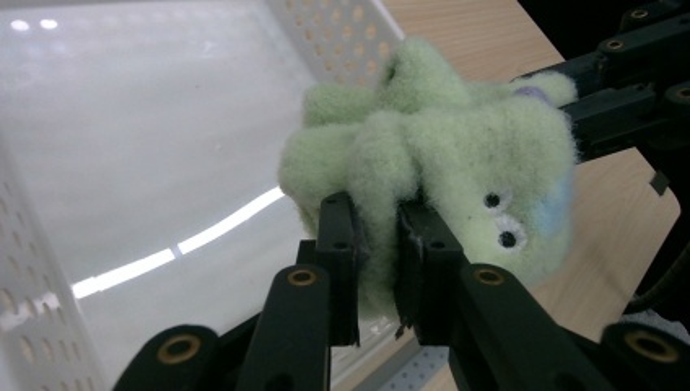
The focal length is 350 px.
The camera sees pixel (580, 178) at a depth of 0.382 metres.
The camera sees pixel (484, 228) at a depth of 0.091 metres.
The camera sees pixel (106, 360) at a depth of 0.158 metres.
The camera sees pixel (409, 124) at a depth of 0.089 metres.
The camera sees pixel (117, 155) at a depth of 0.197 metres.
The camera sees pixel (243, 88) at a depth of 0.251 metres.
Along the camera's viewing axis, pixel (381, 246) is 0.090 metres out.
